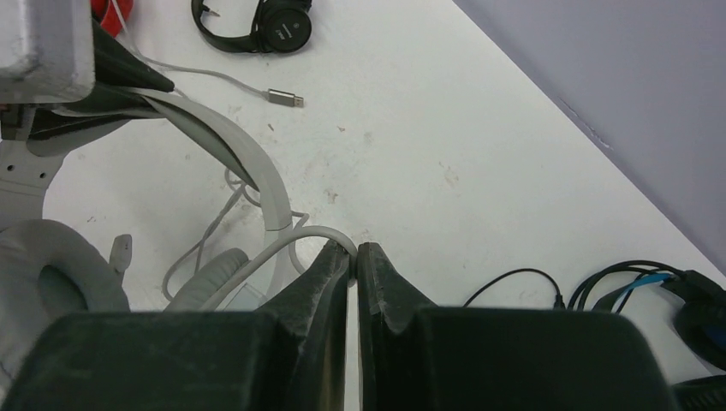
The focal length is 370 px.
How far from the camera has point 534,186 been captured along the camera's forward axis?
0.504 meters

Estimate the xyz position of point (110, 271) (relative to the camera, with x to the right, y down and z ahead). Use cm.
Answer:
(-17.9, 4.8, 26.2)

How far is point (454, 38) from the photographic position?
0.560 meters

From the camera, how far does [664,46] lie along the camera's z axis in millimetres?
398

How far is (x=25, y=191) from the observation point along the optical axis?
236mm

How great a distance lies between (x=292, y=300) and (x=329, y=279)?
0.016 m

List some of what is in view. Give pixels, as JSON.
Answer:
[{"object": "pale grey cable", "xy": [294, 235]}]

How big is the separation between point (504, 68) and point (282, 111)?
336 millimetres

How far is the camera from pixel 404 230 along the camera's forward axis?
46.8cm

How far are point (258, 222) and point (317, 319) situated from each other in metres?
0.398

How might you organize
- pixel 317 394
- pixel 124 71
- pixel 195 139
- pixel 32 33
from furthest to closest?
pixel 195 139 → pixel 124 71 → pixel 32 33 → pixel 317 394

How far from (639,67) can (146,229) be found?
0.612 metres

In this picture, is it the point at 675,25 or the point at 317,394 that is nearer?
the point at 317,394

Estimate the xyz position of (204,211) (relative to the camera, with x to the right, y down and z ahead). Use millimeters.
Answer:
(-190, 7, 450)

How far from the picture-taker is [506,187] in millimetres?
499

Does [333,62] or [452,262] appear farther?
[333,62]

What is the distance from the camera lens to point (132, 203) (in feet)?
1.456

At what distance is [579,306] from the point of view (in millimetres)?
460
